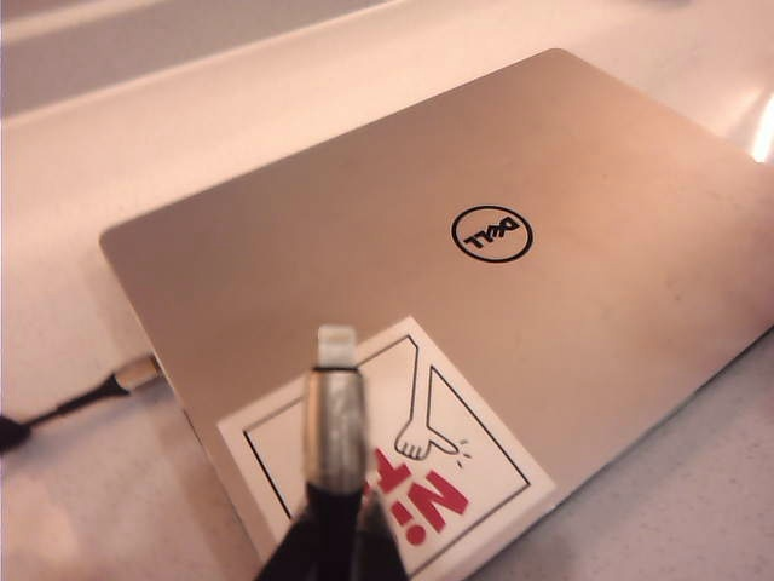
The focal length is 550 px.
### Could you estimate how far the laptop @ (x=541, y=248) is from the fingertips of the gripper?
roughly 19.7 cm

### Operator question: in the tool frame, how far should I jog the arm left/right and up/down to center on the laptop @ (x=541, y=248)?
The alignment correction needed for the laptop @ (x=541, y=248) in the gripper frame is 7.7 cm right and 3.1 cm down.

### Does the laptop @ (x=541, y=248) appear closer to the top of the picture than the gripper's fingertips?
Yes.

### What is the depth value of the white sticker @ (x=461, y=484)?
The depth is 19.4 cm.

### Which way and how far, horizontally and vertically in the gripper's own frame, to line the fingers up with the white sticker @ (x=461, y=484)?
It's 3.1 cm right and 7.5 cm down in the gripper's frame.

